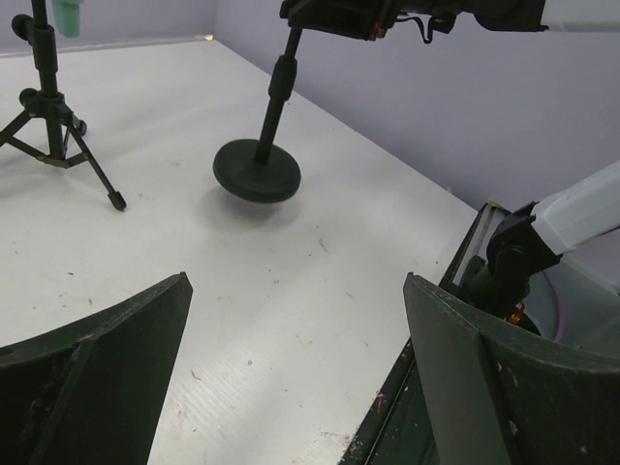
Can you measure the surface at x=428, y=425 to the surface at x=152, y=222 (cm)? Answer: 37.5 centimetres
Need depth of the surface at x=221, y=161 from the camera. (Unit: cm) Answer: 46.1 centimetres
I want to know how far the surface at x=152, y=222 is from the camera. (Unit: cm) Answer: 44.3 centimetres
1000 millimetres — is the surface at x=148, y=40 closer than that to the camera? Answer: yep
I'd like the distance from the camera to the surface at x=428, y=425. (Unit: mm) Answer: 382 millimetres
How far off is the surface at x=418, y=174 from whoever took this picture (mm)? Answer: 756 millimetres
